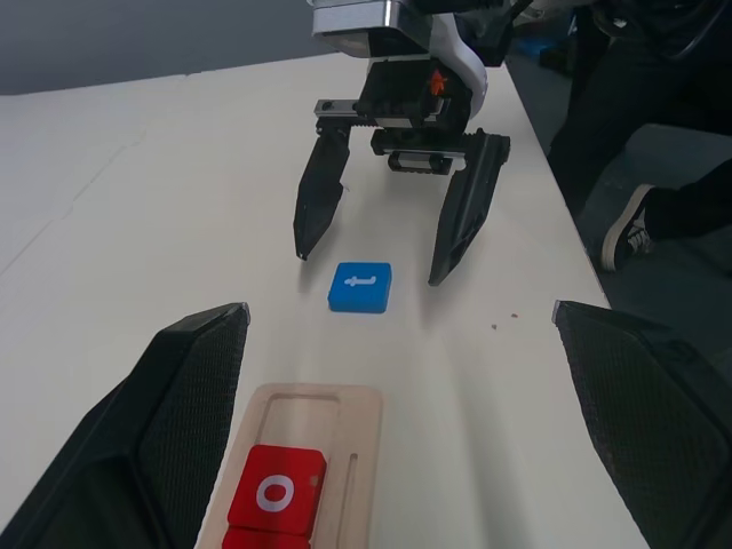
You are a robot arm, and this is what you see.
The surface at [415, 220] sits 28.4 cm from the camera.
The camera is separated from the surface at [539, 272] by 24.1 cm.
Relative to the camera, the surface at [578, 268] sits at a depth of 24.0 cm.
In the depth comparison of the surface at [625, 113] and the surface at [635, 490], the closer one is the surface at [635, 490].
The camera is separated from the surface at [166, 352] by 7.4 cm.
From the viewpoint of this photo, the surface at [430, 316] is 22.8 cm away.
